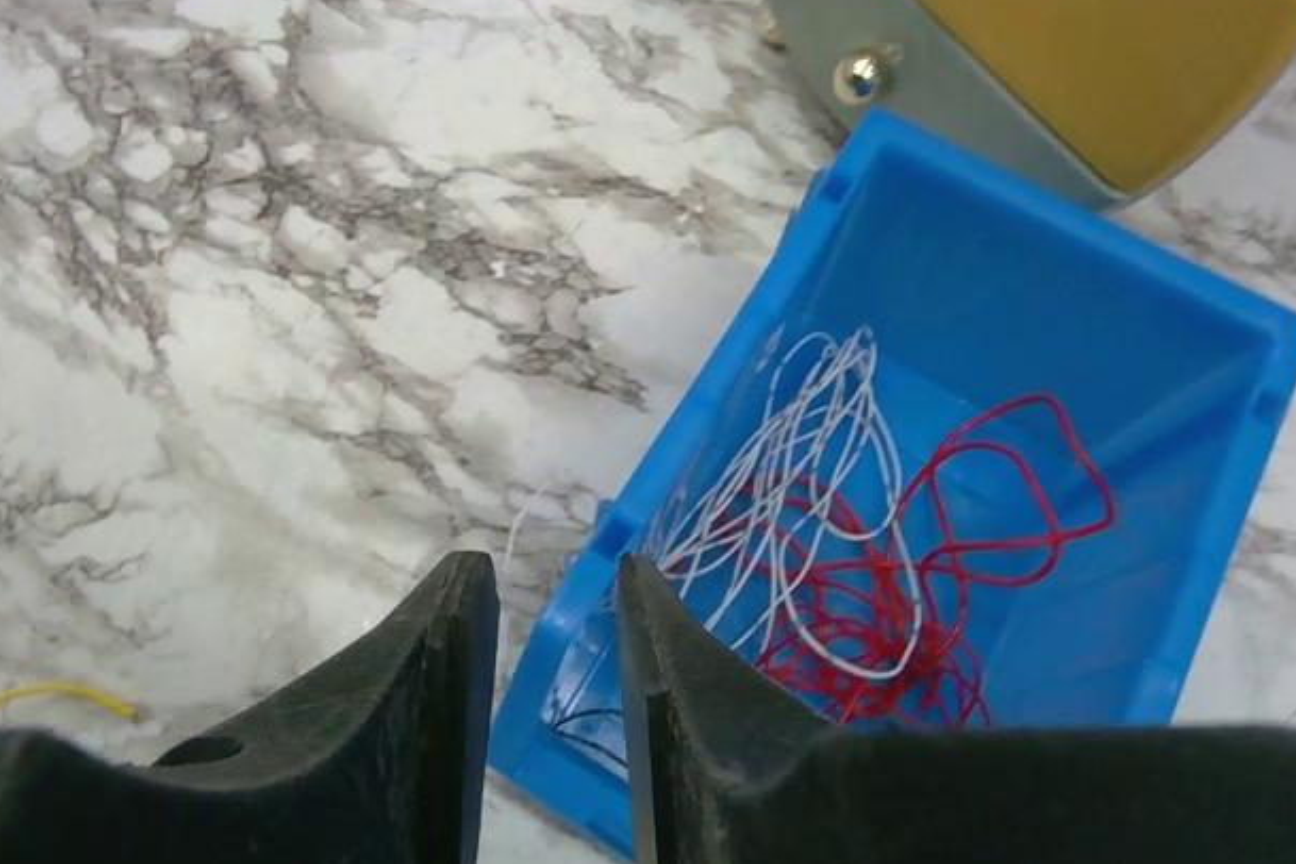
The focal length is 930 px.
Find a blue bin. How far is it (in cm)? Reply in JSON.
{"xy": [1148, 345], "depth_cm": 30.6}
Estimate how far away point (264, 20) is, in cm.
45.3
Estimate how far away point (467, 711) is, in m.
0.116
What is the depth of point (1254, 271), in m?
0.417
